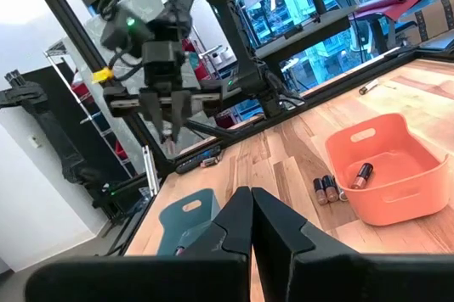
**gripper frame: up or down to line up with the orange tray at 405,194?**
down

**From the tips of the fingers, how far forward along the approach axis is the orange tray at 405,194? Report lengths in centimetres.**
13.0

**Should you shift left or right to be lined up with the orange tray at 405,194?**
right

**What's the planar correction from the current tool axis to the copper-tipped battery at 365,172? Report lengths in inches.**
right 6.8; down 3.8

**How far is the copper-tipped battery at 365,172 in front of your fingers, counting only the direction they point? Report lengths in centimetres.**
23.4

